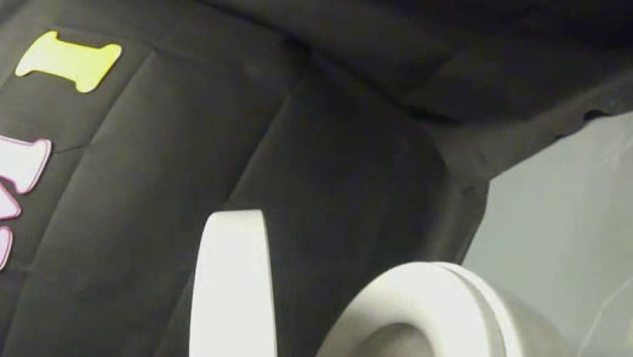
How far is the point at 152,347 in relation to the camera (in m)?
0.669

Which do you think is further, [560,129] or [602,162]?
[560,129]

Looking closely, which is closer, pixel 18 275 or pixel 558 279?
pixel 558 279

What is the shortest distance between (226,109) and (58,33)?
21.48 inches

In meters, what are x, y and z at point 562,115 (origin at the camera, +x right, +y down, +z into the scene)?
(0.482, -0.185, 0.688)

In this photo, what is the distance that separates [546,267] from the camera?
531 millimetres

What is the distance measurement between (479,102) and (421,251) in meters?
0.432

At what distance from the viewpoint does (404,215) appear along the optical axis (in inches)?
35.34

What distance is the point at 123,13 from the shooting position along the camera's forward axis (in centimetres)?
86.0

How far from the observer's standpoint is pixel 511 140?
85.2cm

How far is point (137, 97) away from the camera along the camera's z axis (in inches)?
31.64

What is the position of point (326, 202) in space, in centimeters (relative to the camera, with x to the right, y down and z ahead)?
(2.2, 5.7, 85.2)

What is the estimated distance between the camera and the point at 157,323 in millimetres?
686

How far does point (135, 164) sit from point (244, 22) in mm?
479

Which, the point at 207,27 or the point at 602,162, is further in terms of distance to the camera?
the point at 207,27

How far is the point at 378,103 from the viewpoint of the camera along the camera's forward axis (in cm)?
96.1

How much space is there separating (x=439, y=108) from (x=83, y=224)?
0.851m

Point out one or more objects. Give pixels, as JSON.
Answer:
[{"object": "white toilet lid", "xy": [229, 347]}]
